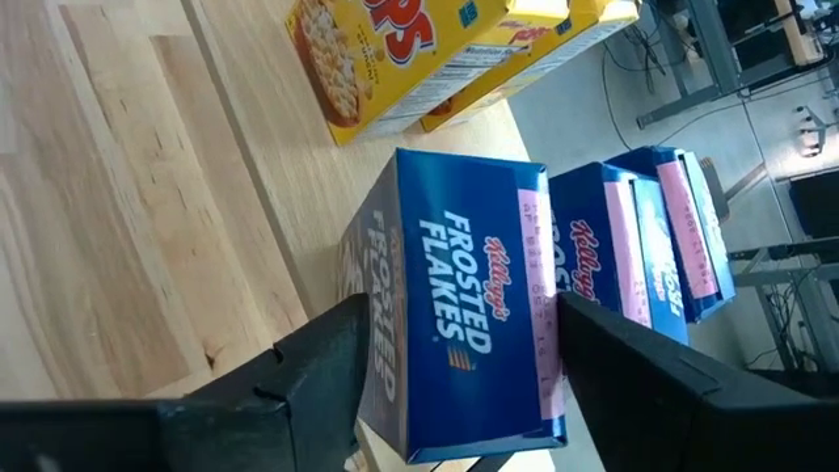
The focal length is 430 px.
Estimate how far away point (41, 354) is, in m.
0.248
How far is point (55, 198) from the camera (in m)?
0.266
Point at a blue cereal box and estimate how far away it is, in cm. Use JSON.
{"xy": [669, 164], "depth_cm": 16.9}
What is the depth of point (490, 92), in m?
0.220
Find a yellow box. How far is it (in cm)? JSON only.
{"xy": [455, 112], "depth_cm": 24.1}
